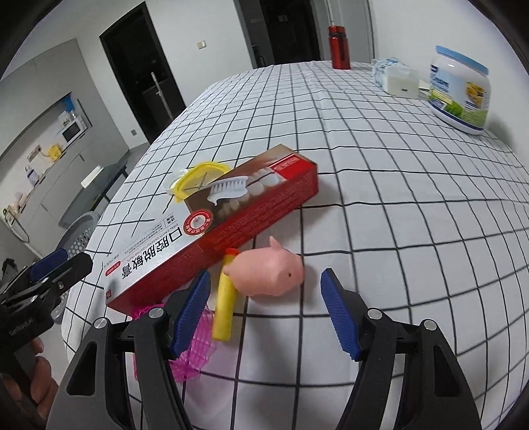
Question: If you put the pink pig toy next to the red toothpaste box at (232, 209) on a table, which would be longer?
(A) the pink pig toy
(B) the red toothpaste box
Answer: (B)

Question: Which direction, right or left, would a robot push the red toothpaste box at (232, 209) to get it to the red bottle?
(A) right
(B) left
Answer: (A)

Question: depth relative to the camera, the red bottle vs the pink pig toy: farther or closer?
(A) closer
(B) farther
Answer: (B)

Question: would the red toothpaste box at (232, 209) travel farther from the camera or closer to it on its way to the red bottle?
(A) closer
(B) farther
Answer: (B)

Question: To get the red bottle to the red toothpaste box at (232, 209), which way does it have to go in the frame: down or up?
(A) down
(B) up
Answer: (A)

